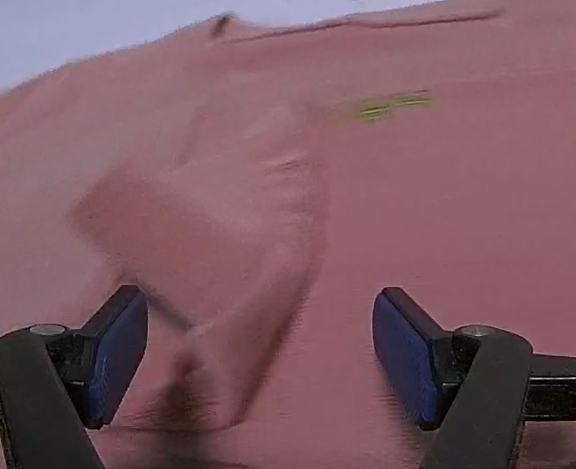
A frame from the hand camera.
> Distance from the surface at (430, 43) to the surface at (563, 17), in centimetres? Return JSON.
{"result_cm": 6.6}
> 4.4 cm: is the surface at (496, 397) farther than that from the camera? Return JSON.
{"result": true}
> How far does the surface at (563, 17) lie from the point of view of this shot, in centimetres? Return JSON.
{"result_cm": 27.3}
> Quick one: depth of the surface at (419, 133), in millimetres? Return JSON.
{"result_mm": 254}
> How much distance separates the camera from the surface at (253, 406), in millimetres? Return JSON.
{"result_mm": 181}
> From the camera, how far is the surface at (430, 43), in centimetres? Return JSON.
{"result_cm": 28.9}
